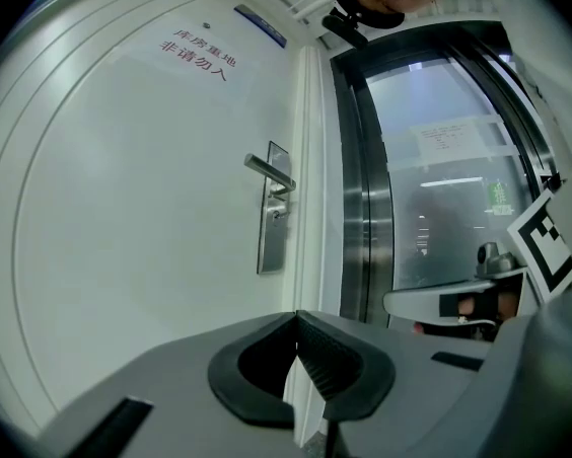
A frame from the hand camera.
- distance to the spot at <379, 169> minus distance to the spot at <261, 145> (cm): 29
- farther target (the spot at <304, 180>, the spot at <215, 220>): spot at <304, 180>
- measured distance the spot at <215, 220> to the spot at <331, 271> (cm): 39
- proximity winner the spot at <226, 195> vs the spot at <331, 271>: spot at <226, 195>
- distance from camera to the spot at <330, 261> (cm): 48
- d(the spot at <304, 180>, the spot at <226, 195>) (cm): 22
